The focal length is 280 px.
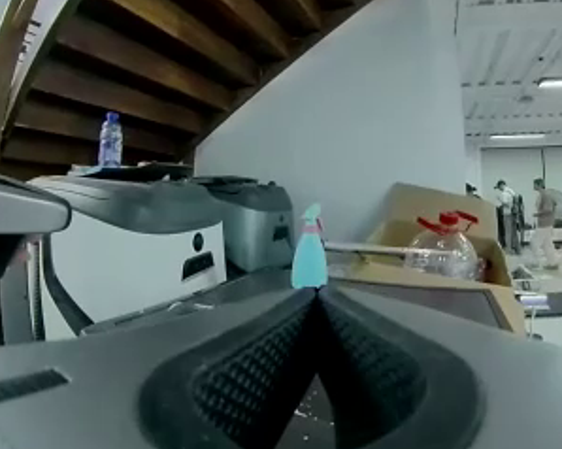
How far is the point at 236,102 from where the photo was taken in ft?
6.008

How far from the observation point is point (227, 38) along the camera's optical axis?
1416 mm

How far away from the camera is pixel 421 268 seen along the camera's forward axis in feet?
2.884

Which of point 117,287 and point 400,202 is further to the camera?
point 400,202

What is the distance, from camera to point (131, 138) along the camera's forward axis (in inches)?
70.17

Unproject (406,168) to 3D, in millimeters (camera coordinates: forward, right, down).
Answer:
(1564, 740, -310)

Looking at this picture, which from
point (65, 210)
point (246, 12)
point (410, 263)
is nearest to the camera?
point (65, 210)

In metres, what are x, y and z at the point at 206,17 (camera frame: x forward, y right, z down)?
(1.215, -0.421, -1.029)

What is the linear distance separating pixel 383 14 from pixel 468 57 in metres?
1.815

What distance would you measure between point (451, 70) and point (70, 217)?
6.957ft

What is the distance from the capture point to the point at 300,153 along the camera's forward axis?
1746mm

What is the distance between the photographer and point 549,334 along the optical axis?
31.13 inches

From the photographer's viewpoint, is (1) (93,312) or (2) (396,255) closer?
(1) (93,312)

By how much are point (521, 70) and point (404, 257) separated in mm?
3382

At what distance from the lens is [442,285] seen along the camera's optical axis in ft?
2.129

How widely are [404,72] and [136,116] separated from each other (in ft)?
5.401

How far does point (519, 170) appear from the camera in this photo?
167.47 inches

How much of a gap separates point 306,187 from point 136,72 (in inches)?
45.59

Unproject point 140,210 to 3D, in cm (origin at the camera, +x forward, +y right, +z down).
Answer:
(67.1, -33.7, -2.4)

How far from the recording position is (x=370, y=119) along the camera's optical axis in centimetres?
156.4

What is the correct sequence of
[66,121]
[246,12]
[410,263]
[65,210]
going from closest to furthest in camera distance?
1. [65,210]
2. [410,263]
3. [246,12]
4. [66,121]

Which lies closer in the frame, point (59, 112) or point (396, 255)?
point (396, 255)

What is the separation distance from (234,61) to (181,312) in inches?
59.63
